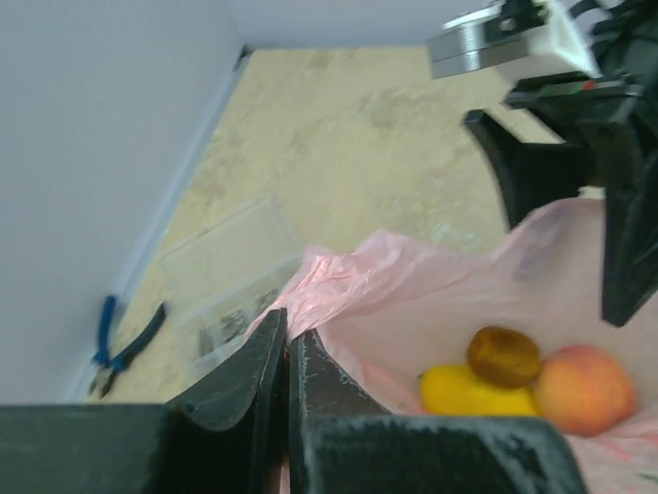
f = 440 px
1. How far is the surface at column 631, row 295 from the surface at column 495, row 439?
9.6 inches.
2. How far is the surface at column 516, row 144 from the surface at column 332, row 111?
19.0 inches.
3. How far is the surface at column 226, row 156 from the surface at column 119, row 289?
10.8 inches.
